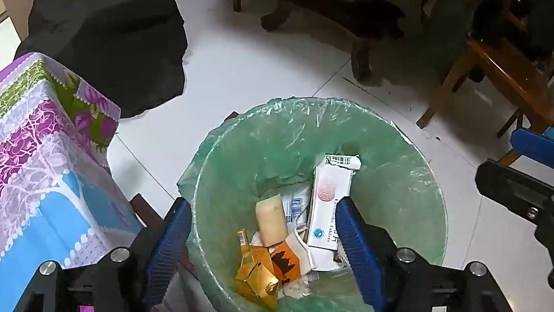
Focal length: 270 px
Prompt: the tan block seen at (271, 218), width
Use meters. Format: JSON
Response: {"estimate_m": 0.032}

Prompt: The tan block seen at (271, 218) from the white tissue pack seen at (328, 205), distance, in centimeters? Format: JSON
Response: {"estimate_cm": 6.8}

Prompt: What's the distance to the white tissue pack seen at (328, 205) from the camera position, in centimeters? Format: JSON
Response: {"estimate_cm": 29.8}

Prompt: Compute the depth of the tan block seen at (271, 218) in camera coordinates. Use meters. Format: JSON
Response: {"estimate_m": 0.292}

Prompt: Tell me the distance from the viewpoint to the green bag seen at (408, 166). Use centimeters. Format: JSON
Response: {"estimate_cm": 25.5}

